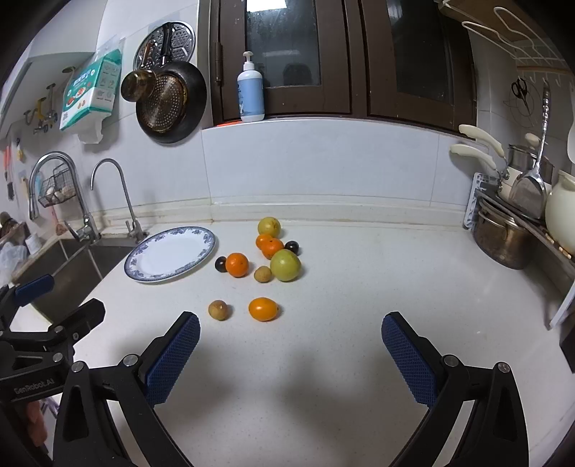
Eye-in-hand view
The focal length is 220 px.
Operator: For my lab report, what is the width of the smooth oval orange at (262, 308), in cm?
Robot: 3.8 cm.
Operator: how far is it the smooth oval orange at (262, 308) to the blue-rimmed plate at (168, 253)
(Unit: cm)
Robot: 28.8 cm.
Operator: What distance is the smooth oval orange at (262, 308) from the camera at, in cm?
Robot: 27.1 cm.
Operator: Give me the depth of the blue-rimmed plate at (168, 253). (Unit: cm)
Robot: 43.2 cm.
